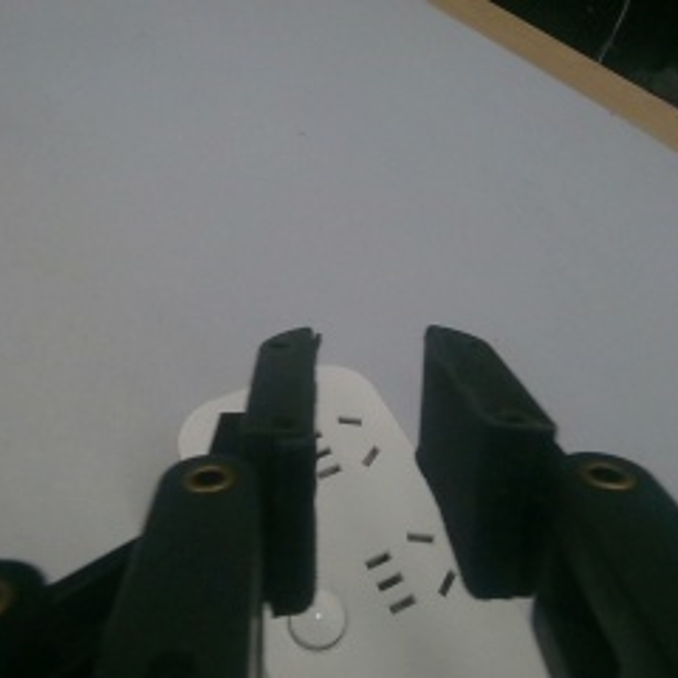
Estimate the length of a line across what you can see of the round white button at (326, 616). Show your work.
Physical span ≈ 1.5 cm
Endpoints: (299, 644), (341, 602)
Span in pixels = sqrt((341 - 299)^2 + (644 - 602)^2) = 59 px
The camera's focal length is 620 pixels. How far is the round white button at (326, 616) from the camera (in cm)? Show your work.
Distance from the camera = focal length * physical span / span in pixels = 620 * 1.5 / 59 = 15.8 cm
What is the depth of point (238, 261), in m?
0.280
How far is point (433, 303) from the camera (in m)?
0.279
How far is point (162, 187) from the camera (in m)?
0.308
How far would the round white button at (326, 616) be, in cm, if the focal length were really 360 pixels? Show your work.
Distance from the camera = focal length * physical span / span in pixels = 360 * 1.5 / 59 = 9.2 cm
